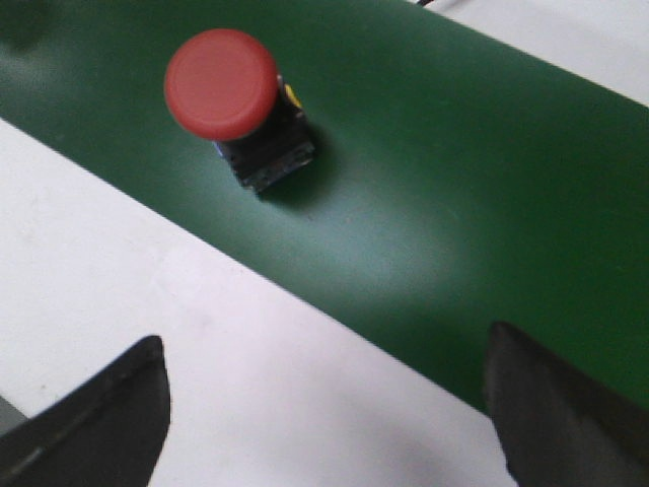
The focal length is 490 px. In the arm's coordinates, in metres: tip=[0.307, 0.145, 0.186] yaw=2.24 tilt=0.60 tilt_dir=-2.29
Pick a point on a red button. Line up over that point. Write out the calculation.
Red button: pixel (221, 88)
Where the gripper would land: (367, 356)
Gap right in the image ≈ -0.033 m
Gap up in the image ≈ 0.084 m
Image right, in the arm's axes = (cos(yaw), sin(yaw)) = (cos(2.24), sin(2.24)) = (-0.620, 0.784)
Image up, in the arm's axes = (-sin(yaw), cos(yaw)) = (-0.784, -0.620)
Move = gap right × image right + gap up × image up = -0.033 × (-0.620, 0.784) + 0.084 × (-0.784, -0.620) = (-0.045, -0.078) m
New position = tip + move = (0.307, 0.145) + (-0.045, -0.078) = (0.262, 0.067) m
Distance to move = √((-0.045)² + (-0.078)²) = 0.090 m
Lined up before moving (within 0.02 m)? 0.090 ≥ 0.02, so no
